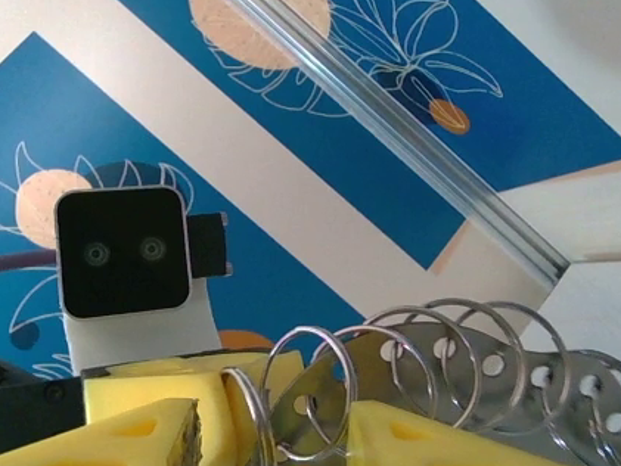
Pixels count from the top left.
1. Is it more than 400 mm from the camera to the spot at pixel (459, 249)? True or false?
True
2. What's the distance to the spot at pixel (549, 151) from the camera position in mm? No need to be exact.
Maybe 672 mm.
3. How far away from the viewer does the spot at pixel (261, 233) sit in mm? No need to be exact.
775 mm, roughly.
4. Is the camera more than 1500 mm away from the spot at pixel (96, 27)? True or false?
False
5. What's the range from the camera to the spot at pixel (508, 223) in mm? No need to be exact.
That's 840 mm.
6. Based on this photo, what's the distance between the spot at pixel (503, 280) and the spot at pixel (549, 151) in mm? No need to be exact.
245 mm or so.
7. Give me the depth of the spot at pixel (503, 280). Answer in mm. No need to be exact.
It's about 856 mm away.
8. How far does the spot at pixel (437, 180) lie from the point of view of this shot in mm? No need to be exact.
About 833 mm.
